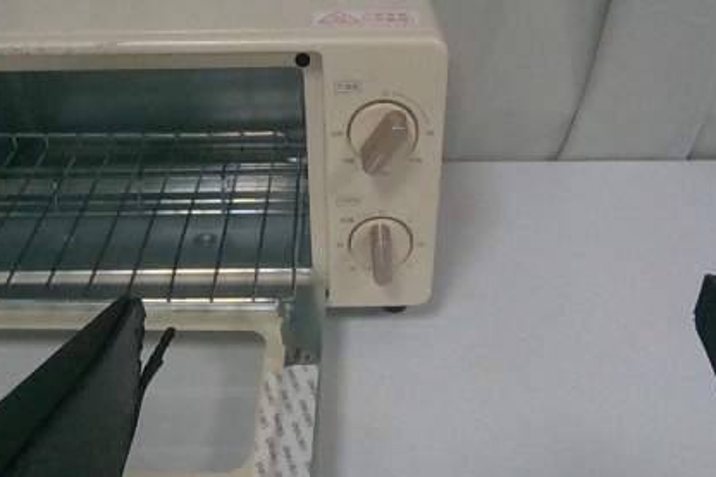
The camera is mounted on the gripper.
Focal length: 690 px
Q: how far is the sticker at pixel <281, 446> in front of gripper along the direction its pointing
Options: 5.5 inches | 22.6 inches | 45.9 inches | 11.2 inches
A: 5.5 inches
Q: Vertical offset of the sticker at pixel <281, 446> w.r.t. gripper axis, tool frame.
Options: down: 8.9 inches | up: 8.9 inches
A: down: 8.9 inches
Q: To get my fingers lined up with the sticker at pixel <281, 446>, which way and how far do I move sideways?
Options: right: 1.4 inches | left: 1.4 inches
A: left: 1.4 inches
